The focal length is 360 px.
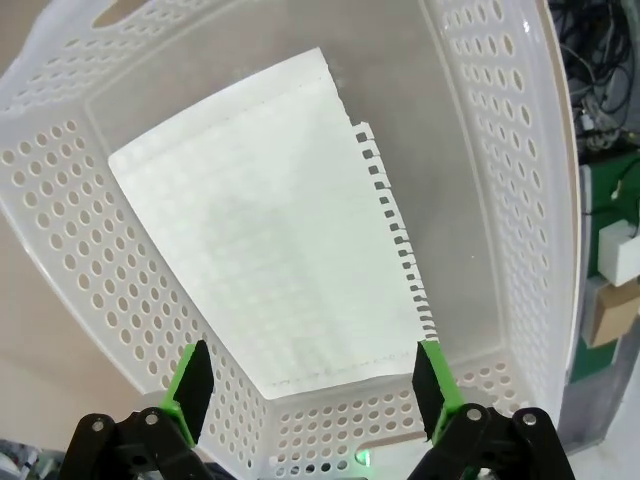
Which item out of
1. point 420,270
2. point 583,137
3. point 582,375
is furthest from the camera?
point 582,375

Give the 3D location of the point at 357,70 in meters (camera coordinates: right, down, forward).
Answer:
(0.016, -0.081, 0.153)

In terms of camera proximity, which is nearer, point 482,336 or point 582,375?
point 482,336

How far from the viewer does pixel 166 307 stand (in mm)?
203

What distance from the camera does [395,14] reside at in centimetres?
13.8

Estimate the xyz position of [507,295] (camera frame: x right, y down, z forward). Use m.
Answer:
(0.117, 0.030, 0.207)

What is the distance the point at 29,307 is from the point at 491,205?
371 millimetres

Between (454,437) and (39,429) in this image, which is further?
(39,429)

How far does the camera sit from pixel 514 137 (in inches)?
4.72

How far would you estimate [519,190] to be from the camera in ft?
0.442

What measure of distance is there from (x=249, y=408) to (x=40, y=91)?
240 mm

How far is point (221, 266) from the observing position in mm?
210

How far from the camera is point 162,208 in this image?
0.193m

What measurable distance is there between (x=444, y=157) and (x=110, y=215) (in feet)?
0.589

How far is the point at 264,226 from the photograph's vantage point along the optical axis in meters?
0.196

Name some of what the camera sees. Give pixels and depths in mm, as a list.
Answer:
- white perforated basket (61,231): 142 mm

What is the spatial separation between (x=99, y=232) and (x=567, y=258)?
215 mm

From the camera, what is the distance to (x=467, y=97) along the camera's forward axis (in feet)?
0.497
